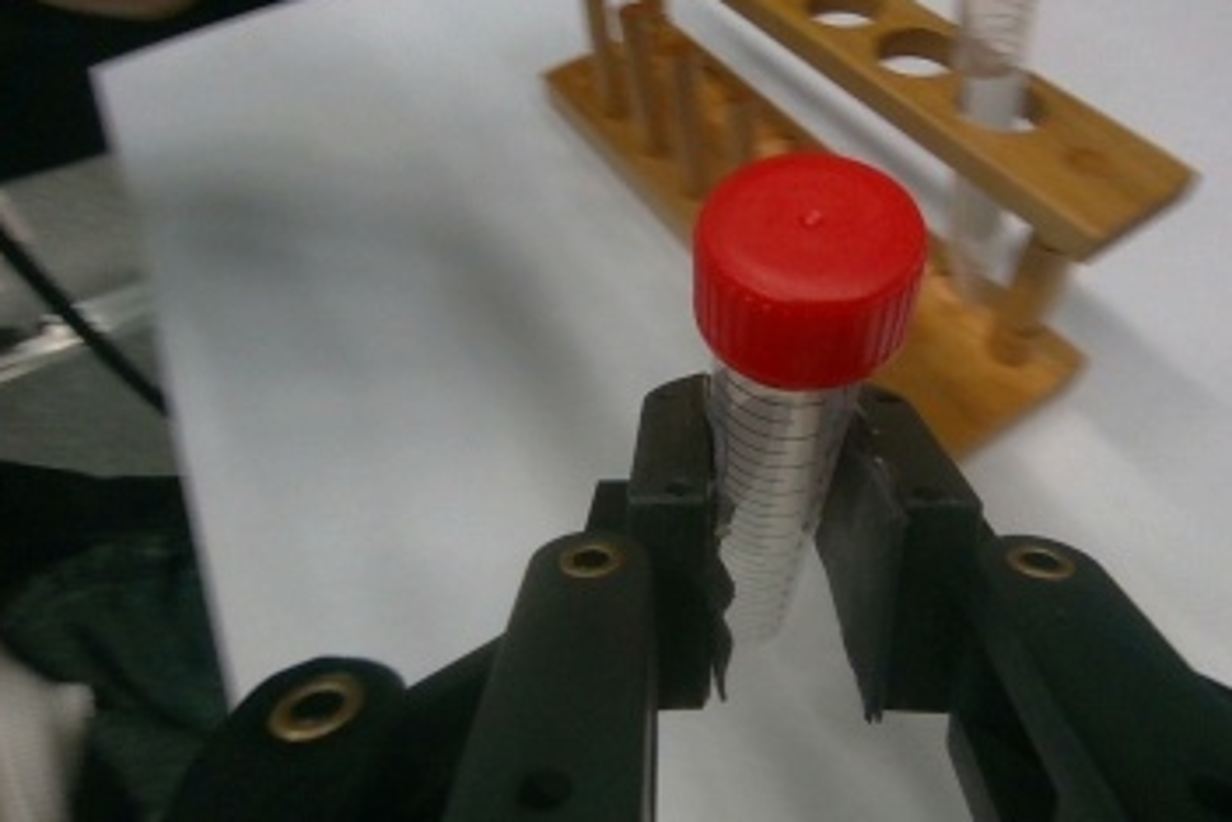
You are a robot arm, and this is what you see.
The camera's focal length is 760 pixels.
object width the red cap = 0.6 in
